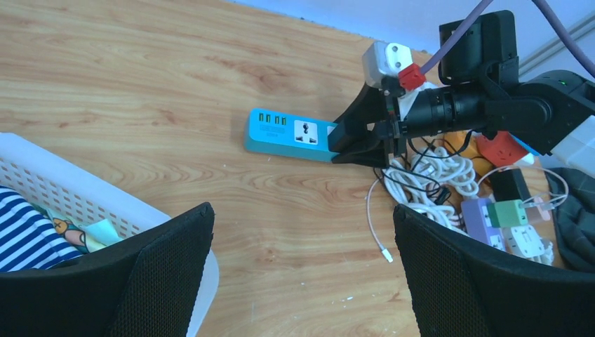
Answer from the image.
(1) If you stretched a string from pixel column 70, row 142 straight to pixel column 290, row 242, how long would it be?
Solution: 11.2 in.
(2) How much farther into the scene does pixel column 424, row 168 lie than pixel column 467, row 119?
Solution: 5.2 in.
(3) the camera and pixel column 398, row 31 less than 20 in apart?
Solution: No.
(4) Which of these is closer to the viewer: pixel column 290, row 242 or pixel column 136, row 258?
Solution: Pixel column 136, row 258.
(5) between pixel column 70, row 142 and pixel column 339, row 236 which is further from camera
Solution: Pixel column 339, row 236.
